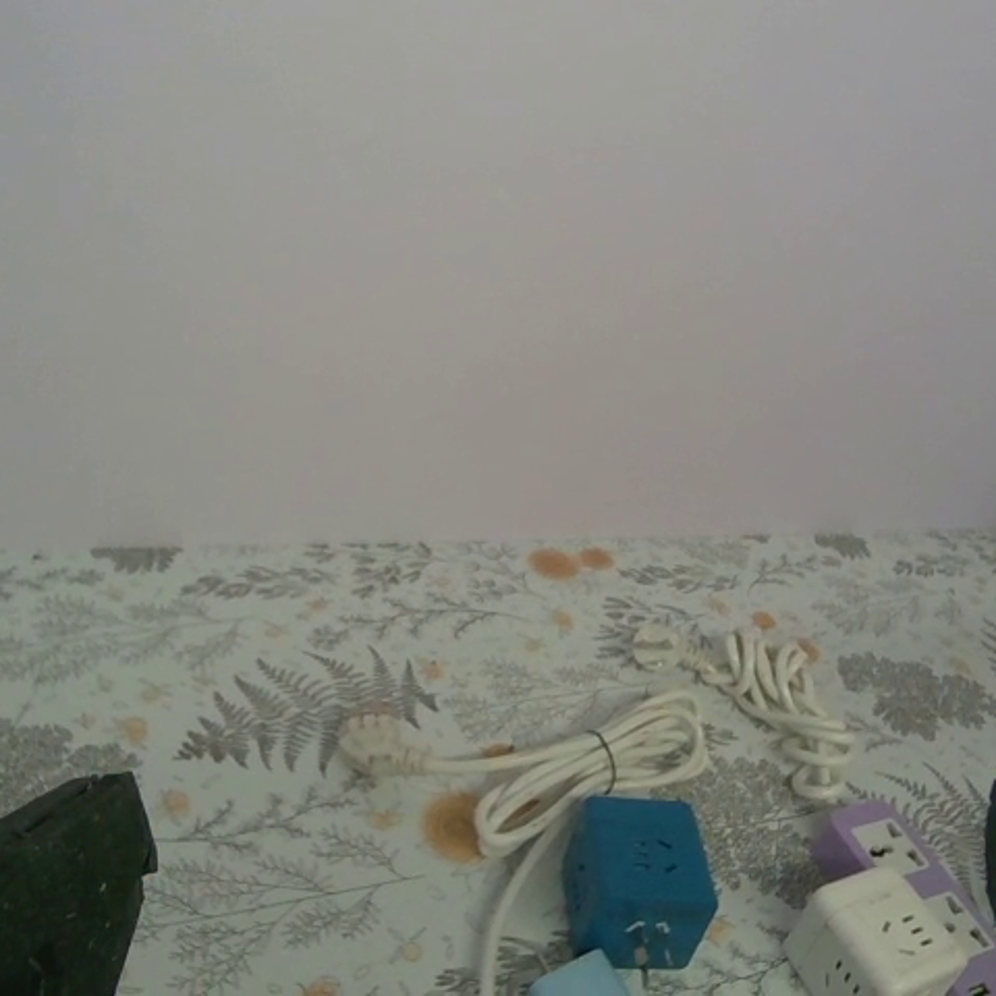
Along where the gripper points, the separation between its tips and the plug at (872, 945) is 22.3 cm.
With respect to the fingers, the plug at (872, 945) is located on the right.
